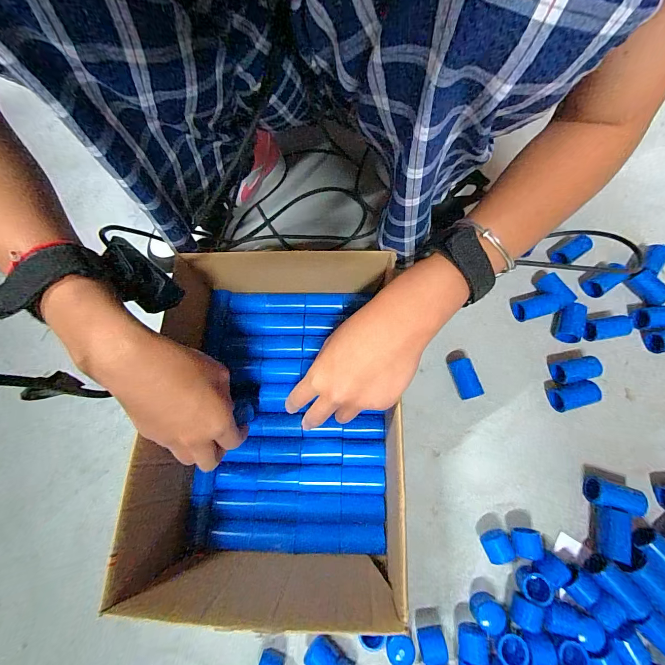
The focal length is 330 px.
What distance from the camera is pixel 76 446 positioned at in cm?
38.4

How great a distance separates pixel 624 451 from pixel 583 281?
0.671ft

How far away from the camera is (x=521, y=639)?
293mm

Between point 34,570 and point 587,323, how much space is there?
2.222 ft

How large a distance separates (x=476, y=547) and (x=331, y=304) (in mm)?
294

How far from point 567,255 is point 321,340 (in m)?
0.340

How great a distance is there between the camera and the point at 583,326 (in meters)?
0.387

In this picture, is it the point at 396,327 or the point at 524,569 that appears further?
the point at 524,569

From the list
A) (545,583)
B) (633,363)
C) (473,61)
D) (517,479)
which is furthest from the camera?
(633,363)

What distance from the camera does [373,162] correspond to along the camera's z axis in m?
0.489

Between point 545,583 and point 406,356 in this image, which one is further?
point 545,583

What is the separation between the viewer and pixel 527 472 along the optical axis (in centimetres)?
35.6

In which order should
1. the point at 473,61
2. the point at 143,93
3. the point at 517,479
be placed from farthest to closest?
the point at 517,479 → the point at 143,93 → the point at 473,61

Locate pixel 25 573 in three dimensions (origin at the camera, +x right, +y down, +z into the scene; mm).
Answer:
(-327, 256, 347)

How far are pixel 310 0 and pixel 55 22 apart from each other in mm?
112

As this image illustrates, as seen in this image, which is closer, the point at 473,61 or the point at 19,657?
the point at 473,61

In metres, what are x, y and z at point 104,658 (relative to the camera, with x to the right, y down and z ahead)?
(-0.223, 0.318, 0.319)

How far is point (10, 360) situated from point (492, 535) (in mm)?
609

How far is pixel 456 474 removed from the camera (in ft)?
1.171

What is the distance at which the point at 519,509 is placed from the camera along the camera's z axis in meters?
0.343

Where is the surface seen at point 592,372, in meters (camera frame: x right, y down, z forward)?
(0.292, 0.045, 0.366)

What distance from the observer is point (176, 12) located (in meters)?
0.168

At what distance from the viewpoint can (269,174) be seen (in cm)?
47.3
